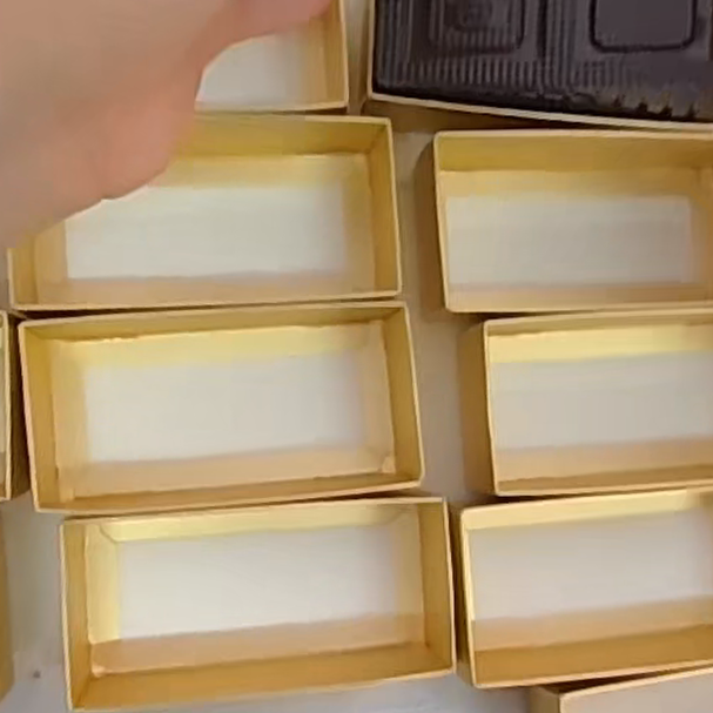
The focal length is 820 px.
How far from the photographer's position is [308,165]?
0.283 metres

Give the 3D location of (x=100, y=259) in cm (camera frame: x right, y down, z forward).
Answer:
(-8.3, -3.1, 26.8)

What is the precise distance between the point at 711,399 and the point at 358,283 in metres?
0.138

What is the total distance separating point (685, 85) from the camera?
0.261 m

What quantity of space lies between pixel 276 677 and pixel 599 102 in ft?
0.699

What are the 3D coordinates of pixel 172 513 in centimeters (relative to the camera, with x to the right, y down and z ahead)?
(-6.1, 5.2, 26.8)

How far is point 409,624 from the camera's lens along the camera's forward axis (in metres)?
0.276

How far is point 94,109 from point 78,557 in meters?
0.163

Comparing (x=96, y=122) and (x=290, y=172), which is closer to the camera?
(x=96, y=122)

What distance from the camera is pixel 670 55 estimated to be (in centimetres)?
25.6

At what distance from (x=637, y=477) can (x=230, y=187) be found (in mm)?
174

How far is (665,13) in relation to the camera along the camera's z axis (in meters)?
0.256

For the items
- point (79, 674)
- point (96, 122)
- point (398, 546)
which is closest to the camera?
point (96, 122)

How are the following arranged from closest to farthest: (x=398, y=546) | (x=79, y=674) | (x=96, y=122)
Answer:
(x=96, y=122) → (x=79, y=674) → (x=398, y=546)

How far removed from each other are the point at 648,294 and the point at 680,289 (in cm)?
1.2

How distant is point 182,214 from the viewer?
0.907 ft

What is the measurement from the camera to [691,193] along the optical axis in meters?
0.309

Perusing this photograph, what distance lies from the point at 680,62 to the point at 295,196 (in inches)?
4.98

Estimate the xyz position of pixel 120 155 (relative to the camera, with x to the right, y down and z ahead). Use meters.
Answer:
(-0.044, -0.037, 0.156)

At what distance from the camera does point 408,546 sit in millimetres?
278

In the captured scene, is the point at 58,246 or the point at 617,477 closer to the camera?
the point at 58,246

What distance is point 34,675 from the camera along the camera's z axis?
0.836 feet

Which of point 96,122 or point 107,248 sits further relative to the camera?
point 107,248
